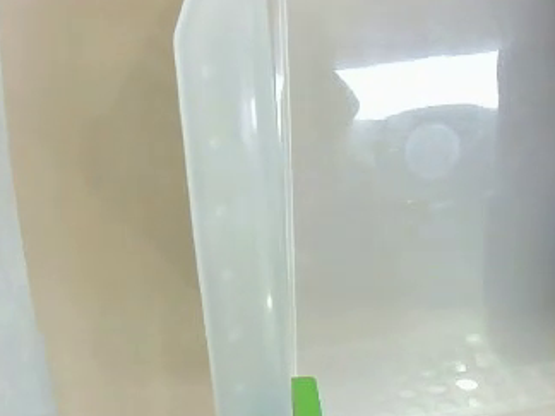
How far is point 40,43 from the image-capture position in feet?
0.60

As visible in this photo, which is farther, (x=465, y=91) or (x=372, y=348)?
(x=372, y=348)

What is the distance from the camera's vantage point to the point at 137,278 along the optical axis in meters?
0.21

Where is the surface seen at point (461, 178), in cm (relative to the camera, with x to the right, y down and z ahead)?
(5.8, -0.9, 19.1)

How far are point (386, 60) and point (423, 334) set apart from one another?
94mm

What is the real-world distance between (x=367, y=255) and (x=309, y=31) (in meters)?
0.07

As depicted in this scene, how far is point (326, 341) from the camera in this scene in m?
0.21

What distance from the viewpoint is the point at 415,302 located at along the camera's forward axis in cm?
20.4

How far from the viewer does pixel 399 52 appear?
0.18 meters

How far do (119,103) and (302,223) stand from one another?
6.9cm

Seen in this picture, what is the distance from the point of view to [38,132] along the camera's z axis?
194 mm

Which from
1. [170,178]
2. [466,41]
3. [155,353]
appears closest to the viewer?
[466,41]

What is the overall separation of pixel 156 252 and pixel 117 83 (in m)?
0.06

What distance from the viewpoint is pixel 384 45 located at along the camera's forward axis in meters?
0.18

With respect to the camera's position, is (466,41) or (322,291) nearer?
(466,41)

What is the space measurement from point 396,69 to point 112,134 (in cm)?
9.1

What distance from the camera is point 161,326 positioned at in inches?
8.65

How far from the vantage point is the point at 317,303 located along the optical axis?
20.4 centimetres

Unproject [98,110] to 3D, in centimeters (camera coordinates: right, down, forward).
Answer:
(-5.7, -3.1, 19.1)

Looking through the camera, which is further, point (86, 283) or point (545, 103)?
point (86, 283)

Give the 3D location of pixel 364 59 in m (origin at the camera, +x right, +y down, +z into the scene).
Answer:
(0.026, -0.044, 0.178)

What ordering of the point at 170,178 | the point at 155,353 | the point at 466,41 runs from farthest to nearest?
the point at 155,353 → the point at 170,178 → the point at 466,41
